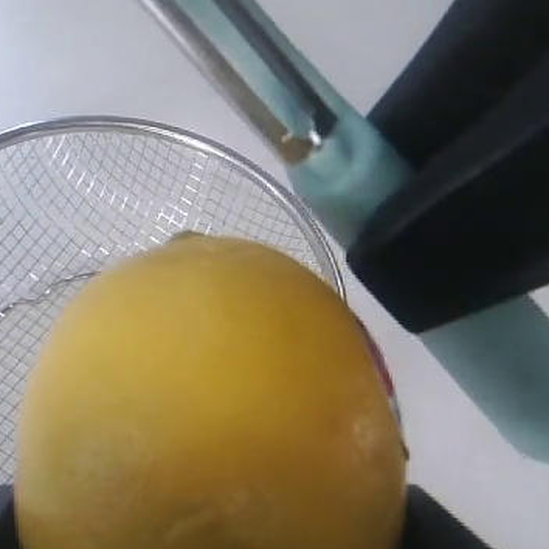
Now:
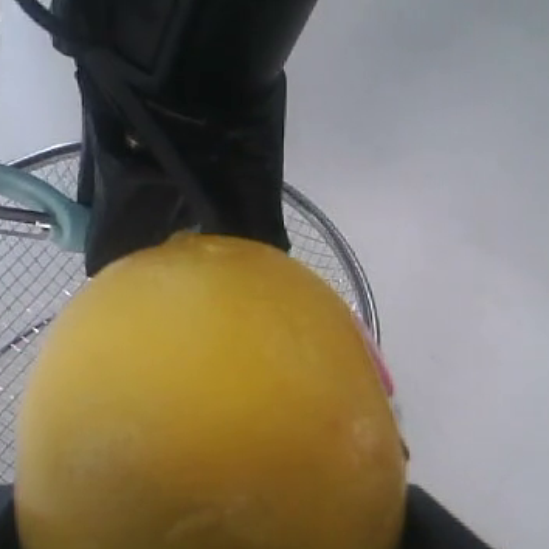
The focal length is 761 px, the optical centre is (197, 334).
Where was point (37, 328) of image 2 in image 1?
[3, 312]
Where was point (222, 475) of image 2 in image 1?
moved
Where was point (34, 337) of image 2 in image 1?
[0, 321]
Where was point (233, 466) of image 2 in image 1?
moved
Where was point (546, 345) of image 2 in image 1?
hidden
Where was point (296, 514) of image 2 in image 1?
moved
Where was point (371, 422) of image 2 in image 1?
moved
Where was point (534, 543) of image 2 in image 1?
[499, 523]
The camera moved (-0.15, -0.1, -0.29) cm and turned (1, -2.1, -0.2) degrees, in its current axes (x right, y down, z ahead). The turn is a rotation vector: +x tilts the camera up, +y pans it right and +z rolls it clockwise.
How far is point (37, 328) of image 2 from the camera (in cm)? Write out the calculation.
In image 1: (3, 312)
Lens distortion: small
Without the rotation = (3, 312) rotated by (-1, 2.1, 0.2) degrees = (33, 325)
Parallax in x = 33 - 37 = -4 px, too small to triangulate
Estimated depth ≈ 35.4 cm
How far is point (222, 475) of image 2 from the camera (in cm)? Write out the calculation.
In image 1: it moved, so can't triangulate
Estimated depth ≈ 8.9 cm
